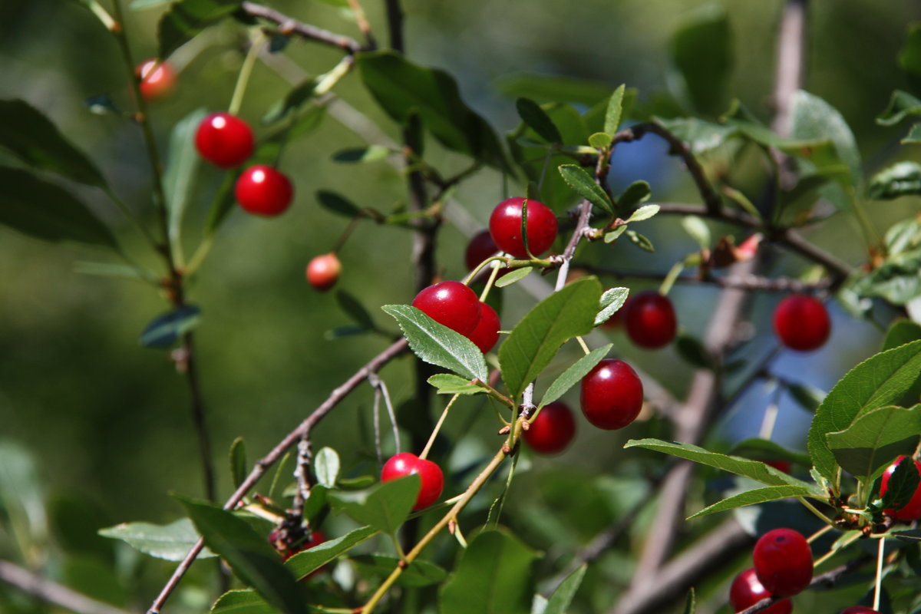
the green leaf located at (724,463) camera depth: 9 in.
Euclidean the ripe dark red cherry located at (612,395)–the green leaf located at (724,463): 1 in.
the shaded leaf located at (438,342) depth: 9 in.
depth reading for the ripe dark red cherry located at (612,395): 9 in.
estimated depth of point (919,278): 13 in.
larger camera distance point (593,400) or point (770,515): Point (770,515).
point-to-point distance point (593,400)–point (919,278): 5 in.
